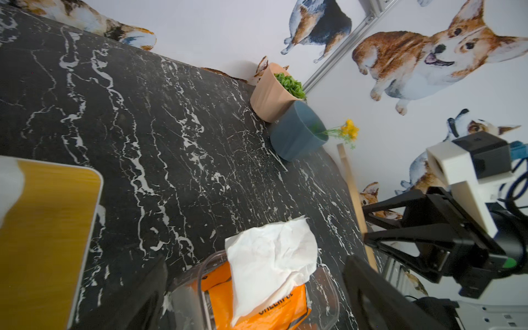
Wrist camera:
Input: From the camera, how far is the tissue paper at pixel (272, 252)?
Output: about 211 millimeters
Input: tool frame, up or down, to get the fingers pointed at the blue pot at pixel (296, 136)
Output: down
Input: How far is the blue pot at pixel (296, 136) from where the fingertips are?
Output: about 406 millimeters
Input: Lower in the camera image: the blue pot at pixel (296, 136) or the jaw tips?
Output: the jaw tips
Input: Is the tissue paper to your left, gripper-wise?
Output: no
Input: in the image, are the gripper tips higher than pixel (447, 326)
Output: yes
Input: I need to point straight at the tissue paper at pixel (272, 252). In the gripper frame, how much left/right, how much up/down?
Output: right 16 millimeters and down 95 millimeters
